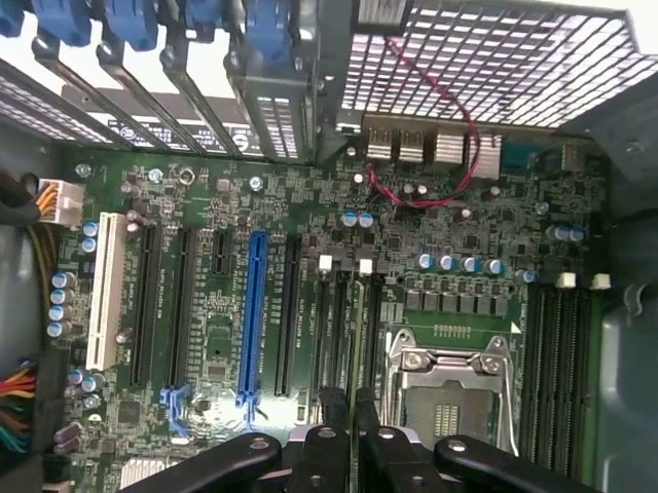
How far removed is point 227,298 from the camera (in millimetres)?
234

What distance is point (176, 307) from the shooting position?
0.230 meters

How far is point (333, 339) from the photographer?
0.766 ft

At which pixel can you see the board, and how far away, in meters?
[207,340], 0.232 meters

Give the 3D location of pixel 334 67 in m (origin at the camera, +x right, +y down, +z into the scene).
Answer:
(0.003, -0.072, 0.158)

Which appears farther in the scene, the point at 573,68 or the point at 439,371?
the point at 439,371

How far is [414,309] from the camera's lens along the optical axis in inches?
9.32

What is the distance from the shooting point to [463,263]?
0.766 ft

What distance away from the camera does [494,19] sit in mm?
120

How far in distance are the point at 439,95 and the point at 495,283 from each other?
0.119 meters

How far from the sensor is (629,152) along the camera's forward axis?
18.0 centimetres

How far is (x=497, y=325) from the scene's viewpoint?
0.781ft

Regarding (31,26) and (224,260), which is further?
(224,260)

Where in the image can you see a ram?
(356, 349)

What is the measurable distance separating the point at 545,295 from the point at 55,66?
0.257 m

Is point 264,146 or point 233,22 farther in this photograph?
point 264,146

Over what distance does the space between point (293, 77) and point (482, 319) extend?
0.178m

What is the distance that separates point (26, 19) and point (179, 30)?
4.6cm

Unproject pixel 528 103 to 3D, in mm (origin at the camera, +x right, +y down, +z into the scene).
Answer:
(89, -66, 178)
